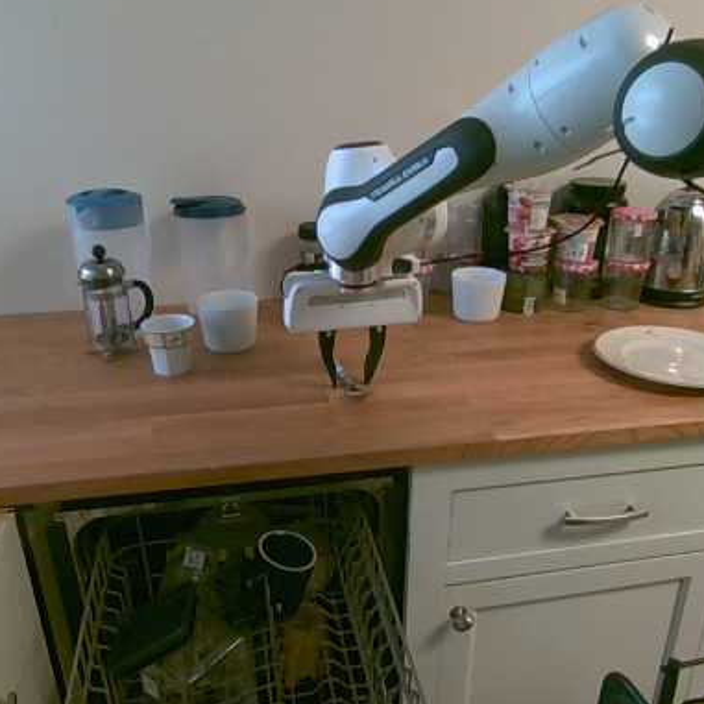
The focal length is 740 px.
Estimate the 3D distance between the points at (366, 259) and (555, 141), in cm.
24.4
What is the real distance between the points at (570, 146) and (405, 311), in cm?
39.3
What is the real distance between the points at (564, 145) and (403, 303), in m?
0.387
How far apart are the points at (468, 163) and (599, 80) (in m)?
0.140
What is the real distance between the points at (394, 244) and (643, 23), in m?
0.341
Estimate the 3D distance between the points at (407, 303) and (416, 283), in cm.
3.4
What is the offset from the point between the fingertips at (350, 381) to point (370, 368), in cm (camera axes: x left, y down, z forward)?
-3.0, -1.9, -1.4
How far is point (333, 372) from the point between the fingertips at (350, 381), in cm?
3.9
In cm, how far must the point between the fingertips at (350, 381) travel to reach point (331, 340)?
8.2
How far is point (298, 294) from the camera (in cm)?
101.4
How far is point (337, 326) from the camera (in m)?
1.051
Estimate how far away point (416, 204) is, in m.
0.786
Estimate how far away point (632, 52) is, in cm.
63.7
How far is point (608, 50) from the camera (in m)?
0.646
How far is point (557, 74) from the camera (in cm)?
68.1
